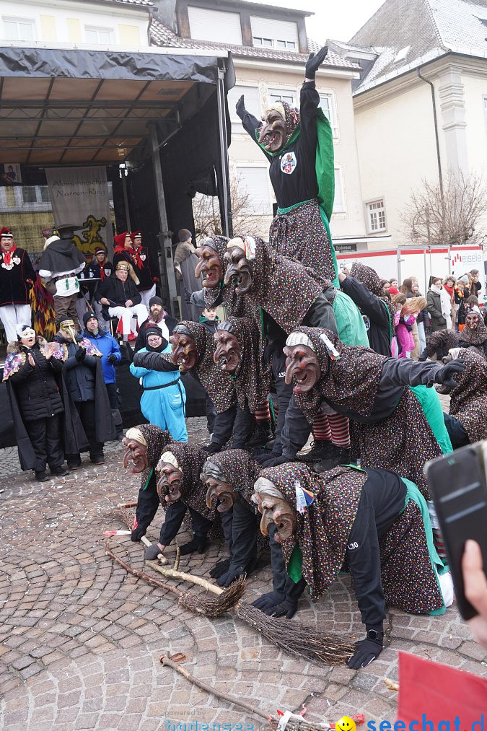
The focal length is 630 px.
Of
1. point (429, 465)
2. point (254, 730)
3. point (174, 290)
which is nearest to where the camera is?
point (429, 465)

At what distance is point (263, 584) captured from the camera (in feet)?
14.1

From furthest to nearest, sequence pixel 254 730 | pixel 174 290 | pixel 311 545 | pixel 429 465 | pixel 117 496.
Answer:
pixel 174 290, pixel 117 496, pixel 311 545, pixel 254 730, pixel 429 465

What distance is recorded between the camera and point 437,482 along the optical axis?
1.22 meters

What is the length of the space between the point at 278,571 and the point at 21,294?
758 cm

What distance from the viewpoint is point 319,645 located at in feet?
10.9

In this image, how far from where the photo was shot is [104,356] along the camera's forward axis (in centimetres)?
853

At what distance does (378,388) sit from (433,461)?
7.87 feet

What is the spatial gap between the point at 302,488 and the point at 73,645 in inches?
70.2

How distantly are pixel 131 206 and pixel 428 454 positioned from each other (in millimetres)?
11345

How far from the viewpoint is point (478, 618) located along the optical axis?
1.29m

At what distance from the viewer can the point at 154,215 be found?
12.7m

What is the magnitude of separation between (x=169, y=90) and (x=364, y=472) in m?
8.28

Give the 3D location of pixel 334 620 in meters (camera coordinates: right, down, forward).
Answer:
(0.53, 1.49, 3.72)

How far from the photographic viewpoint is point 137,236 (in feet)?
38.2

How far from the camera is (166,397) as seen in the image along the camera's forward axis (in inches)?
279

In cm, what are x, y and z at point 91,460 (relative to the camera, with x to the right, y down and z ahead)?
(-200, 124, 831)

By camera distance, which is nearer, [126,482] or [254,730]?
[254,730]

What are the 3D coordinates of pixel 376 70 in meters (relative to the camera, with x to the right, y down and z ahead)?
(5.98, -13.22, 28.11)

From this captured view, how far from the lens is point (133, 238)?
1175 centimetres

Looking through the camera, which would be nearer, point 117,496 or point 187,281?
point 117,496

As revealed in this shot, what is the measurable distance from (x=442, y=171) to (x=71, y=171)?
55.4ft

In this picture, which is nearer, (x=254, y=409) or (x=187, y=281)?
(x=254, y=409)
